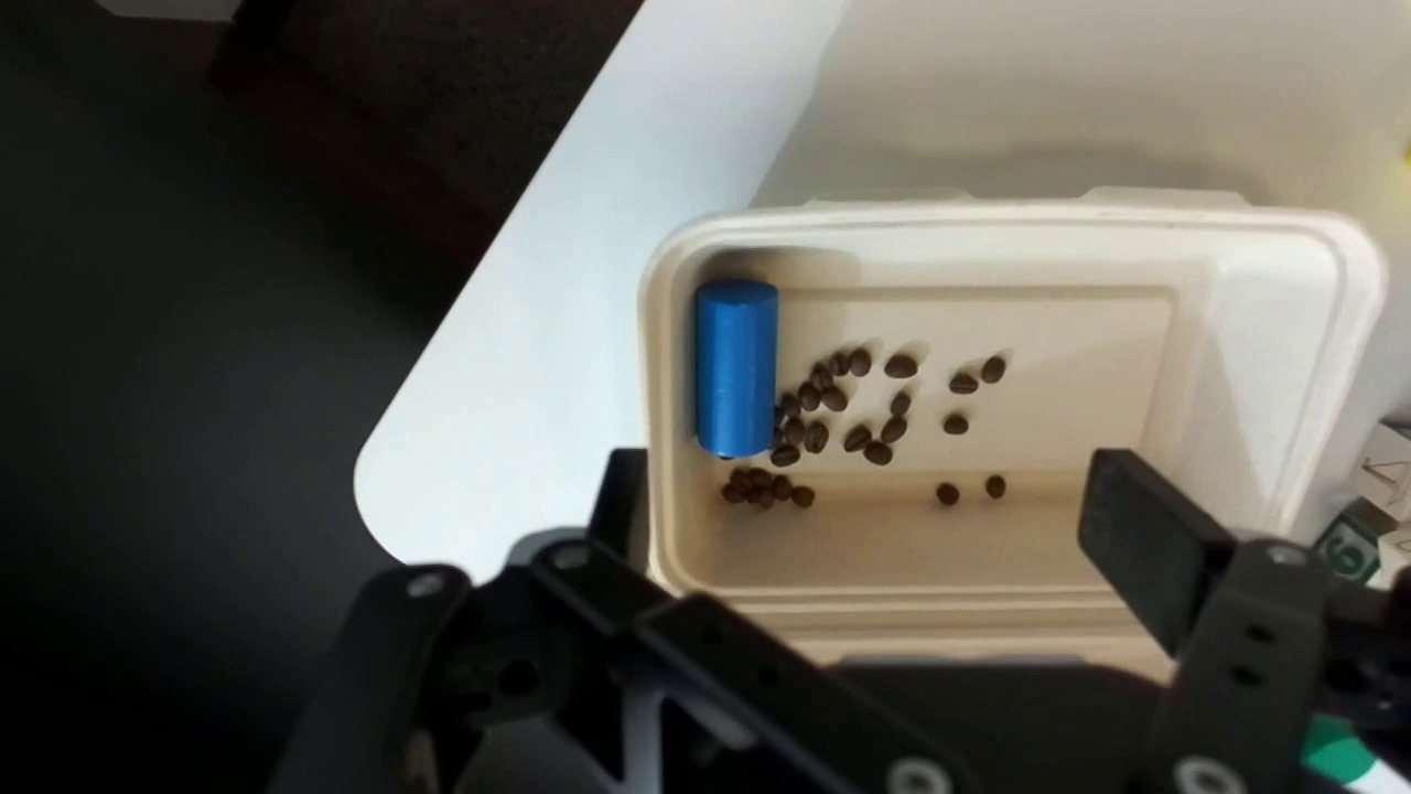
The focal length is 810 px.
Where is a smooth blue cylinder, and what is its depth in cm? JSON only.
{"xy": [736, 304], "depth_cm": 27.6}
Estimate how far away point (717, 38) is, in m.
0.270
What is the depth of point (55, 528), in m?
0.637
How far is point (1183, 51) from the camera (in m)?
0.274
